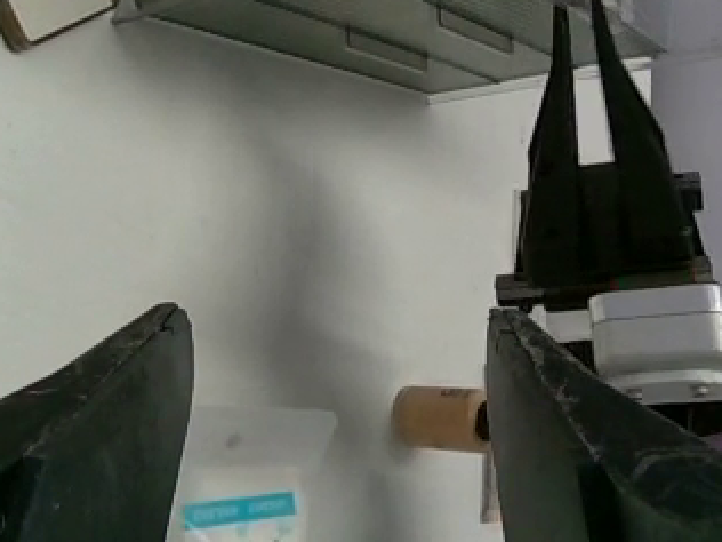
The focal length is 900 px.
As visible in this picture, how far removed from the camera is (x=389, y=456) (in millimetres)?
527

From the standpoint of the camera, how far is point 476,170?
2.043 feet

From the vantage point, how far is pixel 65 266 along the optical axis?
355 millimetres

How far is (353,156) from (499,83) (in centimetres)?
10.2

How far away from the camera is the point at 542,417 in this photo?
97 millimetres

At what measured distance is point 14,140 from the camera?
0.338 meters

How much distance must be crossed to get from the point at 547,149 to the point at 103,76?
0.185 metres

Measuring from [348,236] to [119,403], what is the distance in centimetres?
39.8

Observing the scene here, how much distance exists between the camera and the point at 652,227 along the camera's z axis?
32.5 centimetres

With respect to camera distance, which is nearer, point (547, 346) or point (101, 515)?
point (101, 515)

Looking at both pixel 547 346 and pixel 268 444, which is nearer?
pixel 547 346

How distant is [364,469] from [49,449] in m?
0.432

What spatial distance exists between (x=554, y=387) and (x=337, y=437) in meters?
0.393

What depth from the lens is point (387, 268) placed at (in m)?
0.532

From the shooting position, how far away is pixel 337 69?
49.7cm

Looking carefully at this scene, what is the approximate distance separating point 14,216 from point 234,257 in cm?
11.7

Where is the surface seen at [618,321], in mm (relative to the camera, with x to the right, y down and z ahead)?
(84, 16, 292)

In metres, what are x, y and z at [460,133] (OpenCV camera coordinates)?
(0.068, -0.093, 0.607)

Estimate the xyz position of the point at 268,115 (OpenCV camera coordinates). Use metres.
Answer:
(-0.047, -0.079, 0.452)

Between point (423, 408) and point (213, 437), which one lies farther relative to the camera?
point (423, 408)

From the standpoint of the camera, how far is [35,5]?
1.090ft

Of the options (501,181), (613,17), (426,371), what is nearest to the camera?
(613,17)

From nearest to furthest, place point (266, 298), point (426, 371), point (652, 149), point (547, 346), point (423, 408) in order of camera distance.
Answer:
point (547, 346) < point (652, 149) < point (266, 298) < point (423, 408) < point (426, 371)
